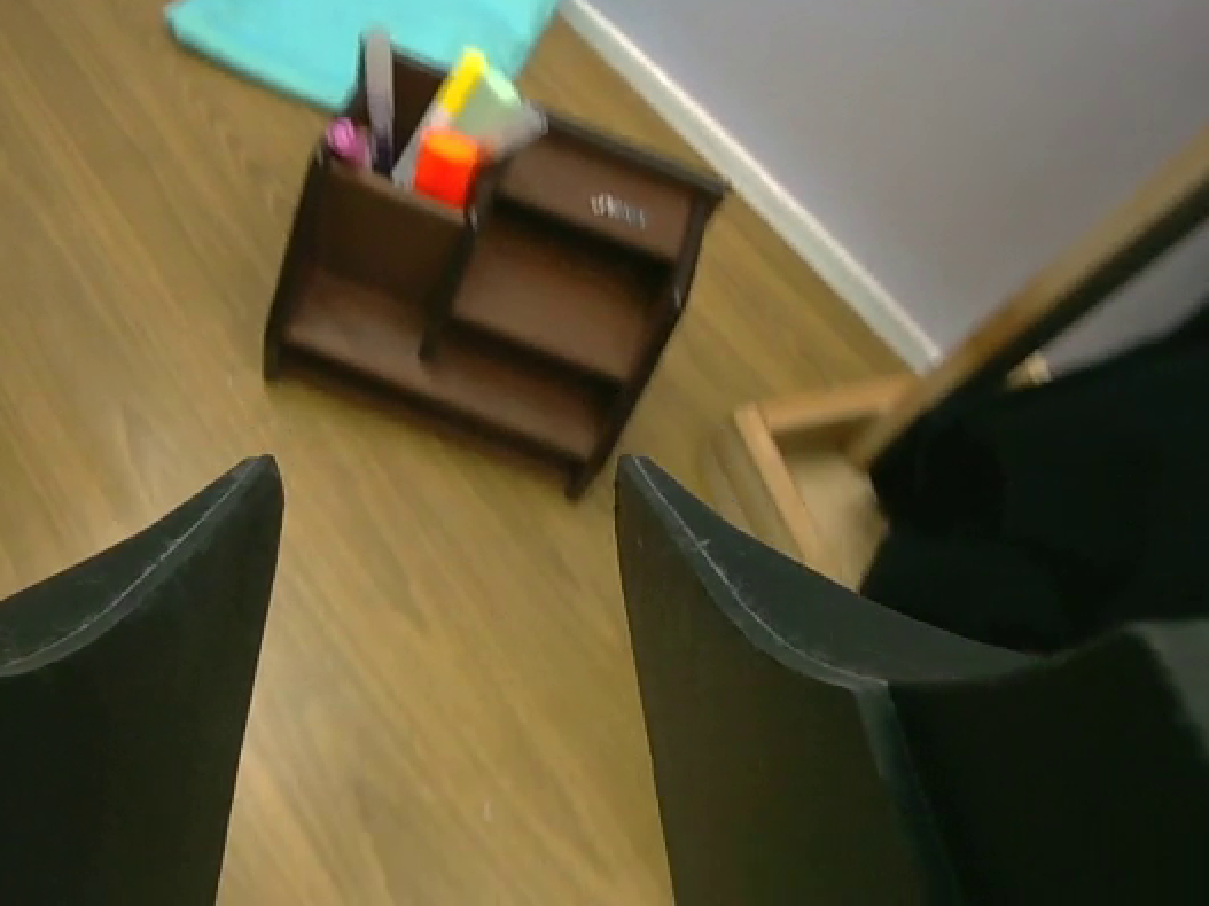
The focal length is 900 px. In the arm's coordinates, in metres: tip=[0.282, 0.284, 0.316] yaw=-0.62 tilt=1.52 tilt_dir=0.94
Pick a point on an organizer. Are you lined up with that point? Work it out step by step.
Organizer: pixel (517, 315)
Going straight down, the gripper lands at: (308, 817)
Offset right in the picture ≈ 0.073 m
Offset up in the picture ≈ 0.213 m
Picture right, in the arm's axes = (cos(yaw), sin(yaw)) = (cos(-0.62), sin(-0.62)) = (0.814, -0.581)
Picture up, in the arm's axes = (-sin(yaw), cos(yaw)) = (0.581, 0.814)
Move = offset right × picture right + offset up × picture up = 0.073 × (0.814, -0.581) + 0.213 × (0.581, 0.814) = (0.183, 0.131) m
Goal = tip + move = (0.282, 0.284) + (0.183, 0.131) = (0.465, 0.415) m
Length of the move = √(0.183² + 0.131²) = 0.225 m
Lined up (within 0.02 m)? 0.225 ≥ 0.02, so no
